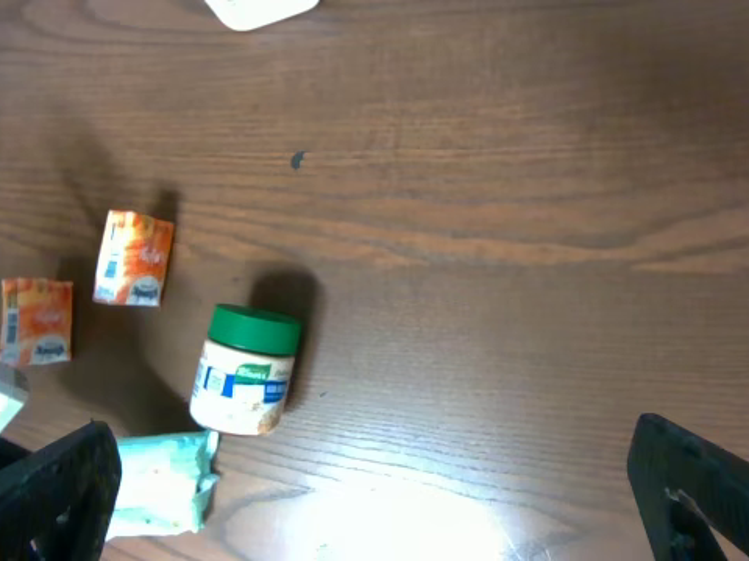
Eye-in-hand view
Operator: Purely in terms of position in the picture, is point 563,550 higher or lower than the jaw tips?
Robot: Lower.
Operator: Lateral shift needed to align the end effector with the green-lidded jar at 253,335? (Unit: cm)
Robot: 7.8 cm left.
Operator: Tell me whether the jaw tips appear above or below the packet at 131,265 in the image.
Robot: Below.
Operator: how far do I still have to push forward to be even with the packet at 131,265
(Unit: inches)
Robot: 11.7 in.
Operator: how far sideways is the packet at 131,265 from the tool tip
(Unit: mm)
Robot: 188 mm left.
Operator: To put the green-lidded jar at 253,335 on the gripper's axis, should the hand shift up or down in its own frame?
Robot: Down.
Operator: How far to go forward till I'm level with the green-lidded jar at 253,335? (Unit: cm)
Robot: 22.9 cm.
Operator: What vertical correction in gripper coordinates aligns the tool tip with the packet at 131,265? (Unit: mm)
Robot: 87 mm down.
